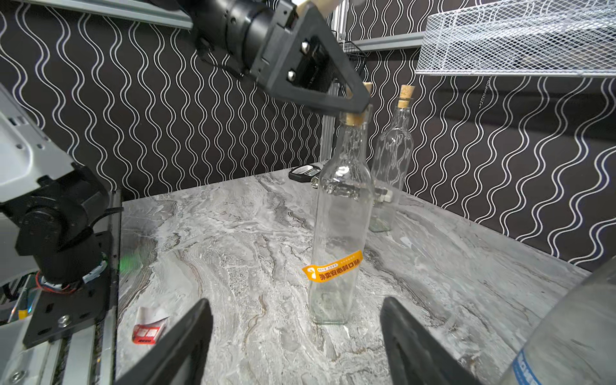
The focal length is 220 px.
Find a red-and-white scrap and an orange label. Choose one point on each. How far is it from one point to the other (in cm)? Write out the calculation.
Red-and-white scrap: at (149, 328), depth ≈ 26.9 cm
Orange label: at (333, 267), depth ≈ 22.5 cm
Gap in the image plane ≈ 23.9 cm
Depth gap = 26.9 - 22.5 = 4.4 cm
Distance = √(gap in the image plane² + depth gap²) = √(23.9² + 4.4²) = 24.3 cm
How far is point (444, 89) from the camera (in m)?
0.584
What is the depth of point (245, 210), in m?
0.522
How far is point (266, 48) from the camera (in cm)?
17.8
